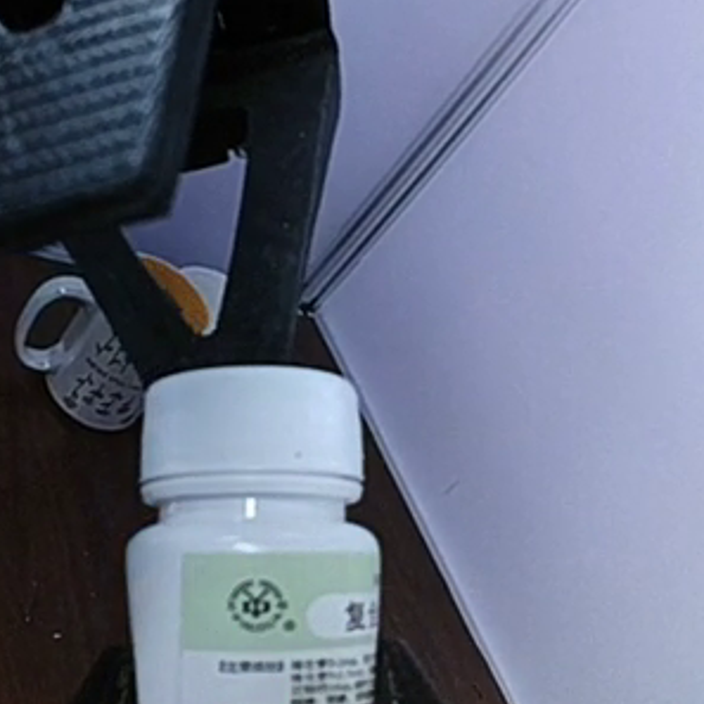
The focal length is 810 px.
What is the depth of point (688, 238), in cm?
65.0
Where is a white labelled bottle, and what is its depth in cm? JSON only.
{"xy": [250, 577], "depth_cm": 7.3}
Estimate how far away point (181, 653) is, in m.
0.072
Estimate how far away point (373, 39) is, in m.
0.778
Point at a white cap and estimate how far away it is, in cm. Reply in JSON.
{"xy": [240, 423], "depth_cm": 8.1}
